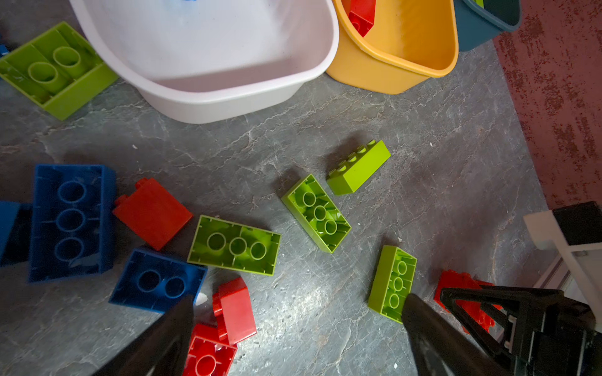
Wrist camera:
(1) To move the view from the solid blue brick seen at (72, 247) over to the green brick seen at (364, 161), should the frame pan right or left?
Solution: right
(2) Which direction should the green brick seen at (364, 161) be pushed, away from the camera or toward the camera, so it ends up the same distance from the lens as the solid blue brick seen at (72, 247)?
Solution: toward the camera
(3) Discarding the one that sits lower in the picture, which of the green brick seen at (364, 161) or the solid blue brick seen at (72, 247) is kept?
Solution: the green brick
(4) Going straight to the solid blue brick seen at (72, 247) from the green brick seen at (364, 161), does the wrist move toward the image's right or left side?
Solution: left
